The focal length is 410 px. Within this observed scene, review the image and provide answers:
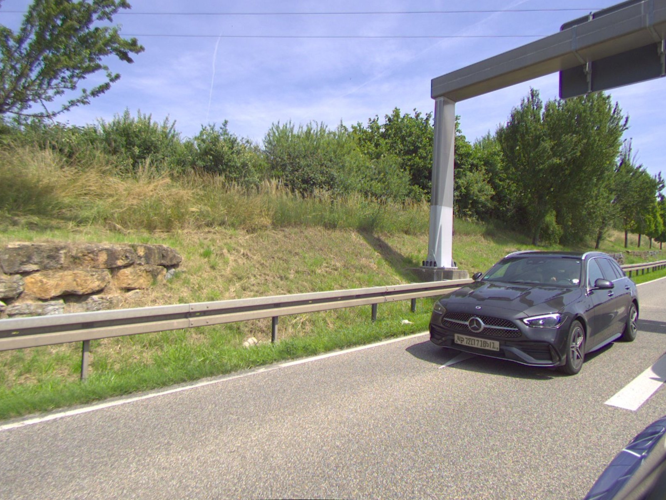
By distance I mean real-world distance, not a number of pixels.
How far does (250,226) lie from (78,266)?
517 cm

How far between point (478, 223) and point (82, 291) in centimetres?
1895

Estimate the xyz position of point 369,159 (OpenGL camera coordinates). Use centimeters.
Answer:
(166, 405, -1946)

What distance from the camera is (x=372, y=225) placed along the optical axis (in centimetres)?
1515

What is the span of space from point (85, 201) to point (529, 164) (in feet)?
75.4

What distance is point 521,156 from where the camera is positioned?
23.1 m

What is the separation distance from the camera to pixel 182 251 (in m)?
9.13

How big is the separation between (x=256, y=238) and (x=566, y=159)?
18.0 metres

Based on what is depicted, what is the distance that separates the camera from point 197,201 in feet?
37.8

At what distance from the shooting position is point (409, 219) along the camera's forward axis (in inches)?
654

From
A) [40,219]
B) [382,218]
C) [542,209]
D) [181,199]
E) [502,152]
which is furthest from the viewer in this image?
[502,152]

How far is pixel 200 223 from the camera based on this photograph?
33.8ft

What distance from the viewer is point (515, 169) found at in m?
22.5

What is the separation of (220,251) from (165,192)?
209 centimetres

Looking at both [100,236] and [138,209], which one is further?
[138,209]

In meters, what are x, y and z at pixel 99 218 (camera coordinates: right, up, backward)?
(-5.14, 0.65, -8.76)

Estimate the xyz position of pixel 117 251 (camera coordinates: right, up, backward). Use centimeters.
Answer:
(-374, -3, -694)

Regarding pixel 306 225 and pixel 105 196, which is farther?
pixel 306 225

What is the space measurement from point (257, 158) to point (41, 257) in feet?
29.3

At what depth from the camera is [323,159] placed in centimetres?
1551

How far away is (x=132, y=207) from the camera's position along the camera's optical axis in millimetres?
9285

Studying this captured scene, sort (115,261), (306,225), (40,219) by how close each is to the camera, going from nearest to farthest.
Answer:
(115,261)
(40,219)
(306,225)
